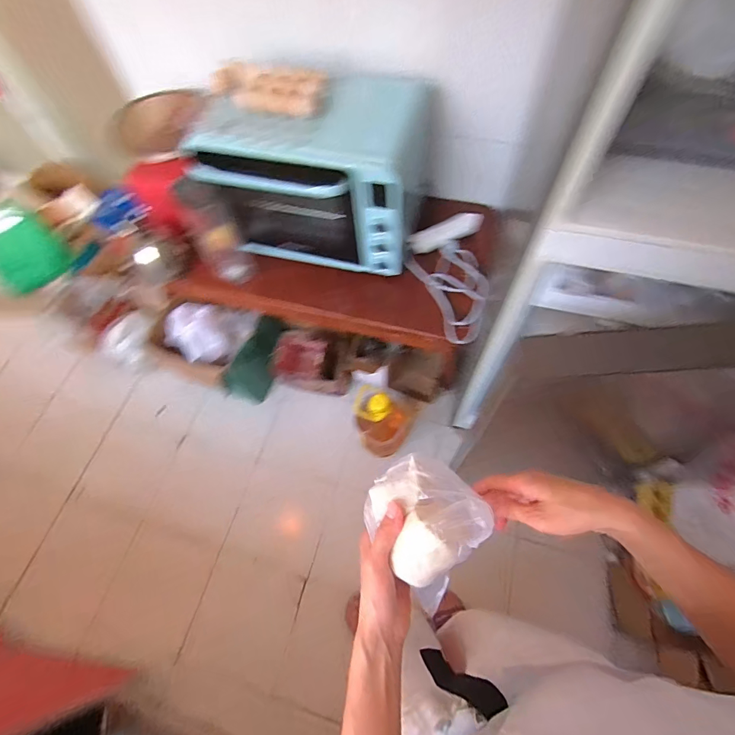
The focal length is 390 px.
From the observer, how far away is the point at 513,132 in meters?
0.981

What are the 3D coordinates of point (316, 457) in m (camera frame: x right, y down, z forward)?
(-0.176, 0.312, 1.354)

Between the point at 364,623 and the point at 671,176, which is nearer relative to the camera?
the point at 364,623

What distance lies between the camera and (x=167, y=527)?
4.292ft

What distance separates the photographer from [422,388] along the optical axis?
4.518 ft

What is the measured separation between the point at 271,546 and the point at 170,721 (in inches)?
18.36

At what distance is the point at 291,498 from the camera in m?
1.319

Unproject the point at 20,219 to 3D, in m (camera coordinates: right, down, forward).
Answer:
(-1.213, -0.519, 1.362)

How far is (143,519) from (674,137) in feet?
5.498

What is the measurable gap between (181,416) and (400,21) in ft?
4.607

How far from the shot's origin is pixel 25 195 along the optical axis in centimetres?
173.0

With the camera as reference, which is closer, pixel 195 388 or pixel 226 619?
pixel 226 619

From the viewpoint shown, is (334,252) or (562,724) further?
(334,252)

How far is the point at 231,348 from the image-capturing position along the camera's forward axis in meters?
1.257

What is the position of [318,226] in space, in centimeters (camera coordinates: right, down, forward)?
(-12.9, -37.1, 102.8)

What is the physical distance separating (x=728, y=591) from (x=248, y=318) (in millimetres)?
1196

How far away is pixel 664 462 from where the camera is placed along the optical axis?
1029mm

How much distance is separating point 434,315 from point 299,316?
420 millimetres

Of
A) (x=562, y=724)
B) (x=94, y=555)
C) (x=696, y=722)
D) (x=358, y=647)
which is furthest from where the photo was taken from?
(x=94, y=555)

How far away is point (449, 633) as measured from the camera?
1.001 metres

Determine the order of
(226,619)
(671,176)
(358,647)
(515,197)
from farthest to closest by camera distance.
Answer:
(226,619) → (515,197) → (671,176) → (358,647)

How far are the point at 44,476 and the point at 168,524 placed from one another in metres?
0.631

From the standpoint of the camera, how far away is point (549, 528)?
34.7cm
